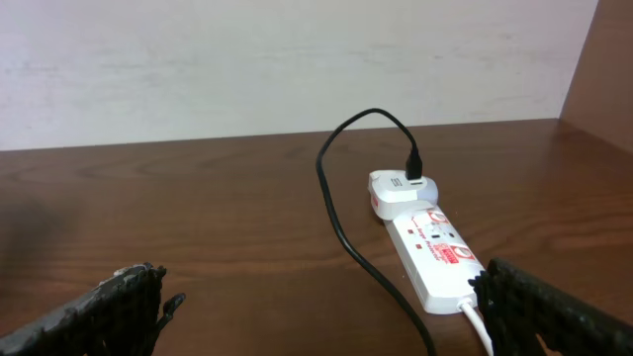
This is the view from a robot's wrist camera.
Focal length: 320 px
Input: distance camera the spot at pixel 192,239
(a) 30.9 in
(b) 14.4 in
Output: b
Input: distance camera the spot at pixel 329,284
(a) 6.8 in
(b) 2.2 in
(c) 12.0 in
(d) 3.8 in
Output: c
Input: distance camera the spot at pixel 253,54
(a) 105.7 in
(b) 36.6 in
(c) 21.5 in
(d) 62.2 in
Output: c
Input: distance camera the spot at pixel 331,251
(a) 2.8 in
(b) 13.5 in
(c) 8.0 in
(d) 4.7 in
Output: b
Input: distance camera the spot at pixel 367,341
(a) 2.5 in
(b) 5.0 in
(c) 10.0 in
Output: c
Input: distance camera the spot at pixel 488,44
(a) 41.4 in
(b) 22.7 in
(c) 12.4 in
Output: b
